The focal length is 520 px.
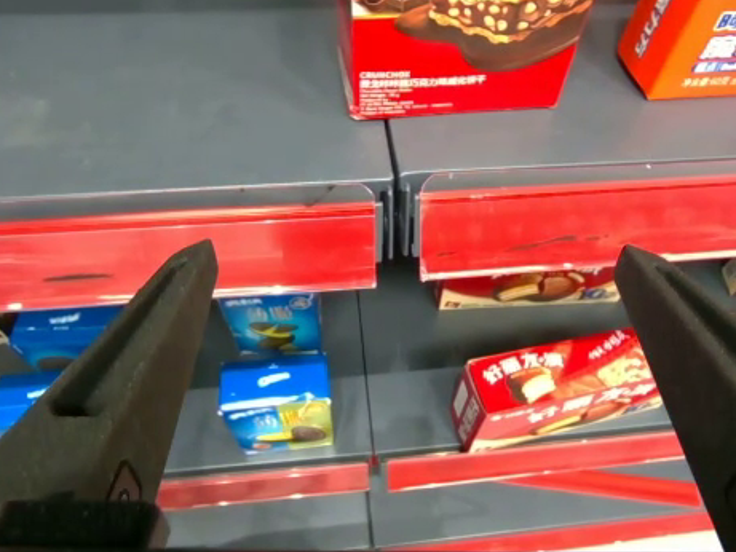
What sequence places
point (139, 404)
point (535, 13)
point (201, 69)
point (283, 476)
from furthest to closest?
point (283, 476) → point (201, 69) → point (535, 13) → point (139, 404)

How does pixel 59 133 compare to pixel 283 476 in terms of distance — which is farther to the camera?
pixel 283 476

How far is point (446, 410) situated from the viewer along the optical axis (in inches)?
23.89

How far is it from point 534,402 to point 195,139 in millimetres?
396

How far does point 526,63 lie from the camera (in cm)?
22.9

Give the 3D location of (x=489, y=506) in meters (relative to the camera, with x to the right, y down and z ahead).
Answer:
(0.147, 0.280, 0.622)

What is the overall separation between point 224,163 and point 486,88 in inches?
4.88

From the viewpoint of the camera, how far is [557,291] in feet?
2.161

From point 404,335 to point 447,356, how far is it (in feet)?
0.197

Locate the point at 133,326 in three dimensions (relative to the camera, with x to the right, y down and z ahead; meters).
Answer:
(-0.042, 0.009, 0.094)

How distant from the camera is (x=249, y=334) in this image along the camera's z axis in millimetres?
589

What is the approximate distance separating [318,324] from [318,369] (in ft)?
0.314

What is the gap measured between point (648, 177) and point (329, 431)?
0.424m

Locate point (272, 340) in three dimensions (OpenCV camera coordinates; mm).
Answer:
(-111, 75, 603)

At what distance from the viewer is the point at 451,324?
665 millimetres

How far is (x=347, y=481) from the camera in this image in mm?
584

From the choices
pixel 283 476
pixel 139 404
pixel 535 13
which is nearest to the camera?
pixel 139 404

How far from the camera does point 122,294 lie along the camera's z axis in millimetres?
232

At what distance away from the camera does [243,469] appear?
57.6 centimetres

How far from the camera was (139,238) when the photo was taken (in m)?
0.219

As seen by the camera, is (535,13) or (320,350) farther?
(320,350)

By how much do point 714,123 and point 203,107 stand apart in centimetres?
24.8

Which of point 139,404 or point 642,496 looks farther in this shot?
point 642,496
